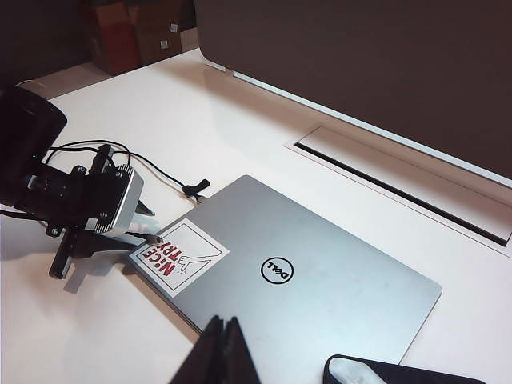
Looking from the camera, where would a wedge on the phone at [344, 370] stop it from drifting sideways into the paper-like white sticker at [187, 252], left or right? Left.
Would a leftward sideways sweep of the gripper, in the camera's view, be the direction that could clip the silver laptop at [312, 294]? No.
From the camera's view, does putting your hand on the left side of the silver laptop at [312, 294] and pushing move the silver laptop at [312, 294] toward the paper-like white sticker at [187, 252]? No.
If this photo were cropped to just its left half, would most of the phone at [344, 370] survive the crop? No.
